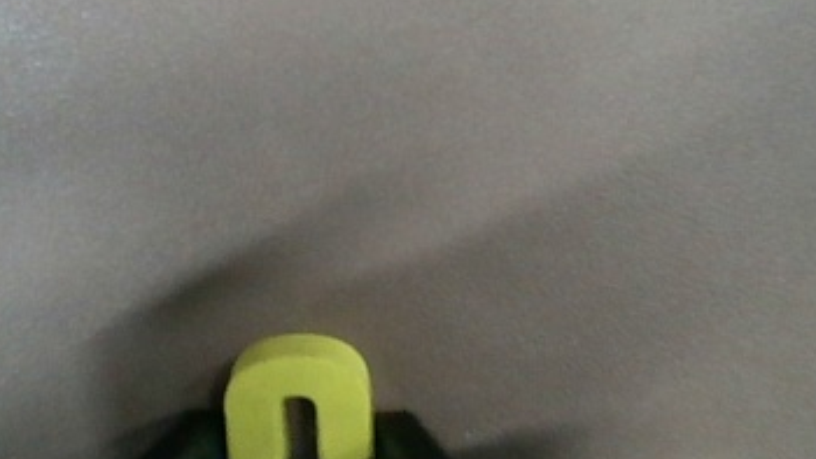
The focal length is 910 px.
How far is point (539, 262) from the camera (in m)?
0.142
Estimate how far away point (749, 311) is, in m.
0.142
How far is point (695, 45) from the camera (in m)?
0.132
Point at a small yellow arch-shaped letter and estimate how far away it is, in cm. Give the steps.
Position in the image: (297, 366)
Edges: (224, 414), (371, 409)
Apparent size = √((371 - 224)² + (414 - 409)²) = 147 px
Actual size ≈ 2.3 cm
Distance from the camera = focal length × actual size / apparent size = 910 × 2.3 / 147 = 14.2 cm
